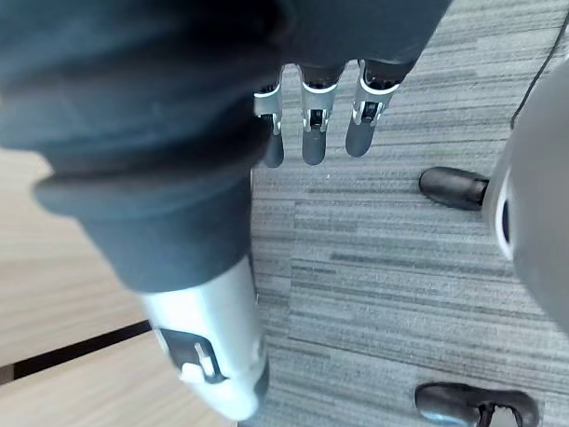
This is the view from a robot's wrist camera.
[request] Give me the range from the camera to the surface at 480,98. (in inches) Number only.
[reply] 20.1
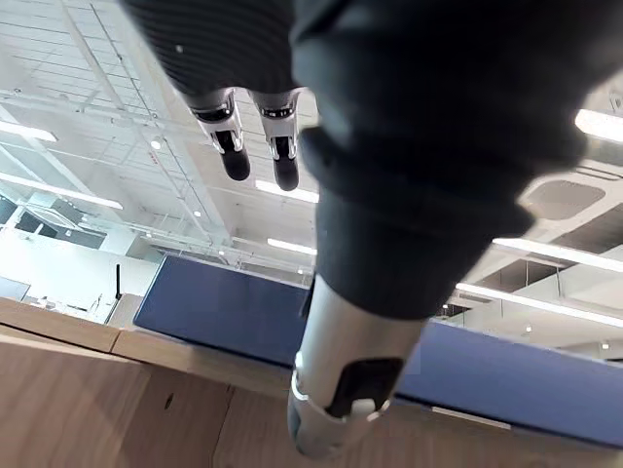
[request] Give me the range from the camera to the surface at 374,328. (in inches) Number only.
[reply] 3.5
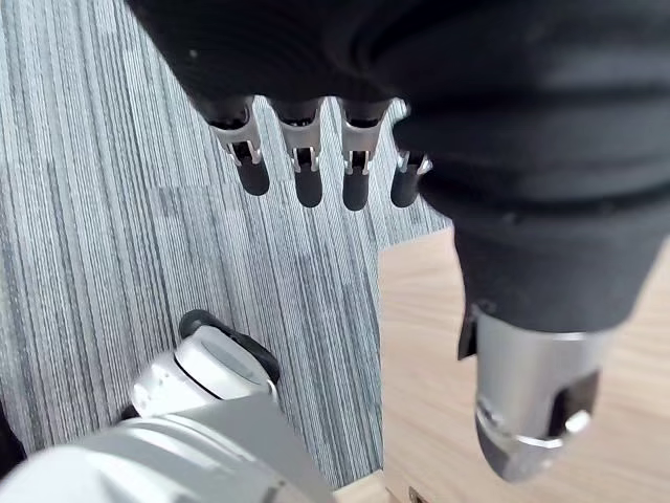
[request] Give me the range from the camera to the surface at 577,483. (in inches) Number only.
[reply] 10.4
